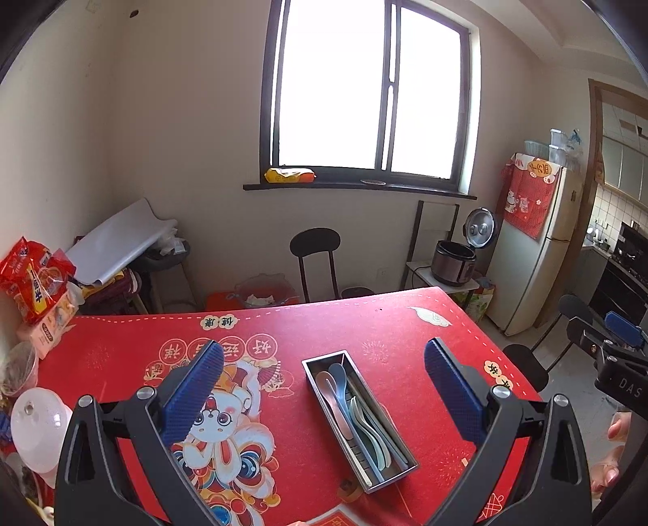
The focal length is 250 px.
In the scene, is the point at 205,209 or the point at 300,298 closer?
the point at 205,209

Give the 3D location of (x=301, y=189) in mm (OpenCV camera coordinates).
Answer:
(-104, -405, 1230)

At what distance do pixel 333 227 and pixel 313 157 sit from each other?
41.8 cm

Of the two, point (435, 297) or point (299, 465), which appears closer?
point (299, 465)

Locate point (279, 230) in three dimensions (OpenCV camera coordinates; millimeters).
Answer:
(-226, -204, 1305)

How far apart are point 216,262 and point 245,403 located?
1.013m

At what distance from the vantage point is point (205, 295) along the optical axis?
1340 millimetres

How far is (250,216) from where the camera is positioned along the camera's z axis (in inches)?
48.23

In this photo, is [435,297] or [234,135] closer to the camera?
[435,297]

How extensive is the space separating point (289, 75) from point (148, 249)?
1111mm

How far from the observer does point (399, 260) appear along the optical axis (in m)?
1.638

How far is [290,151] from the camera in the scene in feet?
4.105

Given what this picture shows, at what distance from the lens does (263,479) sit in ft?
0.918

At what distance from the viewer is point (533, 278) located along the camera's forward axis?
1290mm

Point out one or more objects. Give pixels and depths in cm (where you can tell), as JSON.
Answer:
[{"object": "white lidded container", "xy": [34, 424]}, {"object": "red patterned tablecloth", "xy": [385, 323], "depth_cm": 63.7}, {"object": "long steel utensil tray", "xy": [399, 447], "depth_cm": 31.4}]

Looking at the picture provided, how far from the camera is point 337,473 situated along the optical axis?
300mm

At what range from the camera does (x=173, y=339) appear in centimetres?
52.2

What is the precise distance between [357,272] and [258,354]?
1134 mm
